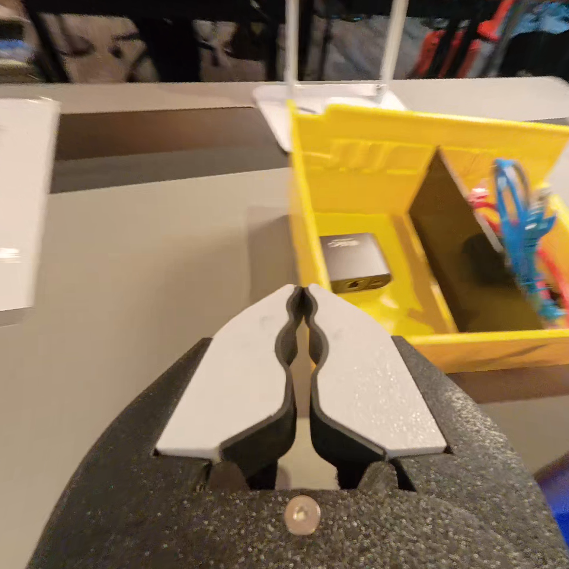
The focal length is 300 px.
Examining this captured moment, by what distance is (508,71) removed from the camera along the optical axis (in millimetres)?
2051

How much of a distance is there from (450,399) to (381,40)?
156.53 inches

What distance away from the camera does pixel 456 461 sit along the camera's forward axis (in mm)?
56

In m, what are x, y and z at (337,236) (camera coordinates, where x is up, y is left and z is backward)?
(0.042, -0.050, -0.275)

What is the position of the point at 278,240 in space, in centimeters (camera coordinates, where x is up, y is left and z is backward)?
(4.1, 0.4, -30.3)

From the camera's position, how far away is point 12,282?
24.9 centimetres

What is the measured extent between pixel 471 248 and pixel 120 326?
11.30 inches

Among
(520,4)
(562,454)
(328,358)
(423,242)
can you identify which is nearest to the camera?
(328,358)

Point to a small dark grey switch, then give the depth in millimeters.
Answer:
[353, 259], 262 millimeters

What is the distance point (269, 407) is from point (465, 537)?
4.4 cm

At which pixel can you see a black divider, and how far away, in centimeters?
(461,263), 25.2 centimeters

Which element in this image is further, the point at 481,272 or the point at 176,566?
the point at 481,272

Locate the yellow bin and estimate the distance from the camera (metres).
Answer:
(527,344), 0.170 metres

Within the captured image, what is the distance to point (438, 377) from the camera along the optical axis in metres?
0.076

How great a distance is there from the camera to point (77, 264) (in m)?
0.264

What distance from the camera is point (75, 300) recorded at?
0.245 m

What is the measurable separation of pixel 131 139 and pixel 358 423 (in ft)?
1.314

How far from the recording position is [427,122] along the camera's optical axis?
0.262 meters

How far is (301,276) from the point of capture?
269 millimetres

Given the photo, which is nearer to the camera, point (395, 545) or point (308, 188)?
point (395, 545)
